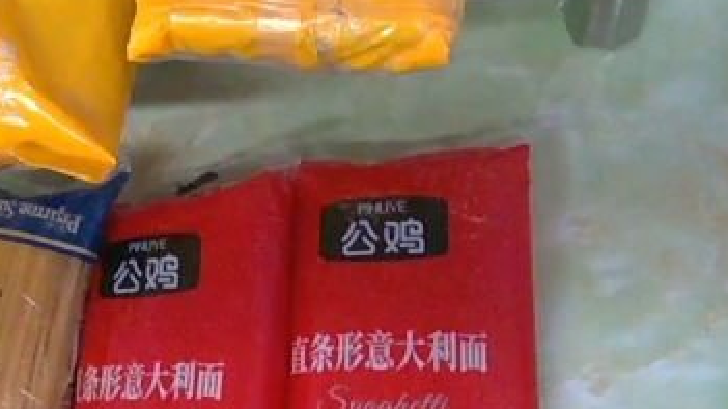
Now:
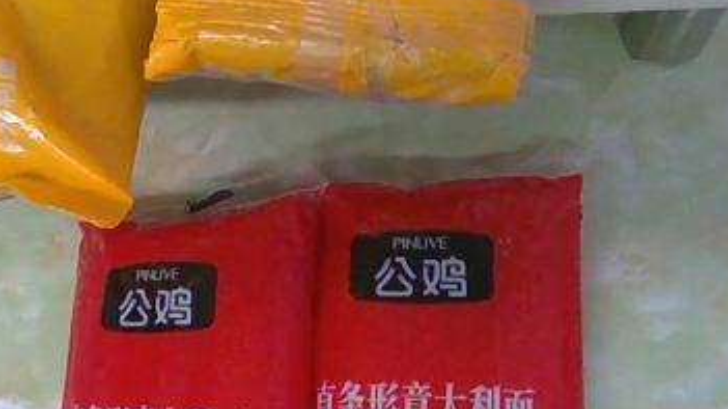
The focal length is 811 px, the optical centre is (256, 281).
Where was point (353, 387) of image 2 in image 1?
[323, 338]
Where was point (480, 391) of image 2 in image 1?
[437, 336]
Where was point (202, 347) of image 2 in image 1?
[187, 307]
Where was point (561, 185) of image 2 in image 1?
[509, 154]
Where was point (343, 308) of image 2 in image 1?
[314, 269]
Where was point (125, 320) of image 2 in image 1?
[119, 288]
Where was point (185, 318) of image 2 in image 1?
[172, 282]
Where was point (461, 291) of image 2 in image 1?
[419, 248]
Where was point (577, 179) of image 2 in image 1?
[525, 148]
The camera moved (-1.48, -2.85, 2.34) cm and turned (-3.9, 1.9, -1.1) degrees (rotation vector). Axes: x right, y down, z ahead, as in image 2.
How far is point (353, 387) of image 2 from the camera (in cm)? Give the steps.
Same point in image 1: (323, 338)
Lens distortion: small
Corrected for the turn = (323, 338) rotated by (3.9, -1.9, 1.1) degrees = (295, 284)
Disparity in y = 284 − 387 = -103 px
Pixels from centre = 284 − 281 = 3 px
Depth = (focal length × move down − pixels from centre × move ahead) / disparity = (811 × (-2.85) − 3 × 2.34) / (-103) = (-2311.35 − 7.02) / (-103) = -2318.37 / (-103) = 22.5 cm
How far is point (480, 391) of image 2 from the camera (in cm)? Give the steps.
Same point in image 1: (437, 336)
Lens distortion: small
Corrected for the turn = (437, 336) rotated by (3.9, -1.9, 1.1) degrees = (408, 284)
Disparity in y = 284 − 391 = -107 px
Pixels from centre = 284 − 281 = 3 px
Depth = (focal length × move down − pixels from centre × move ahead) / disparity = (811 × (-2.85) − 3 × 2.34) / (-107) = (-2311.35 − 7.02) / (-107) = -2318.37 / (-107) = 21.7 cm
